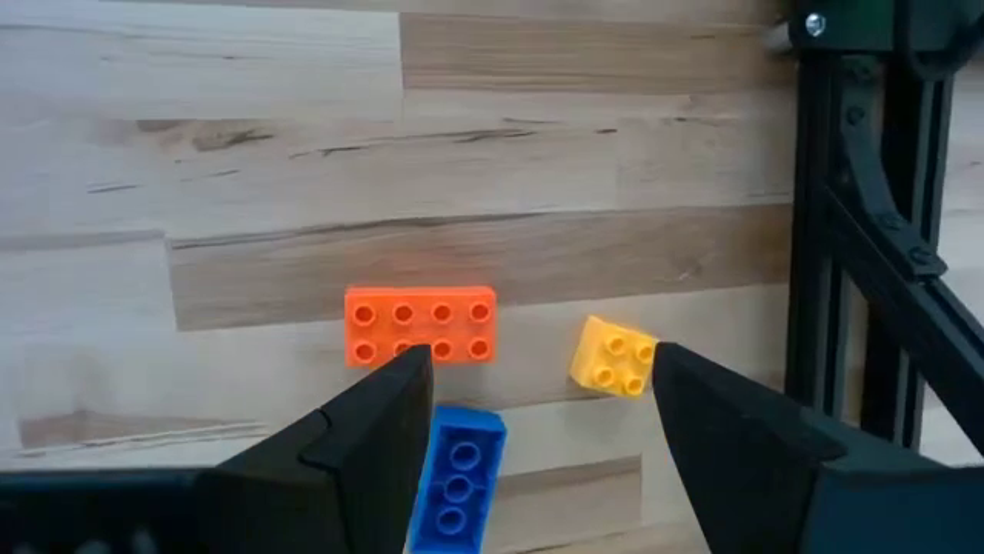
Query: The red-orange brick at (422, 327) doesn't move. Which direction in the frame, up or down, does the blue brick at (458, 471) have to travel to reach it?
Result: up
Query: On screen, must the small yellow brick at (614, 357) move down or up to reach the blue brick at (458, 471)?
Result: down
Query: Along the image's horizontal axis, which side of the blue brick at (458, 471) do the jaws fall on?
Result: right
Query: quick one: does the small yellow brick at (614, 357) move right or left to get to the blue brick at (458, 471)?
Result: left
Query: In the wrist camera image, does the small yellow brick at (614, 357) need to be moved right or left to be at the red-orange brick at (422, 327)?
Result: left
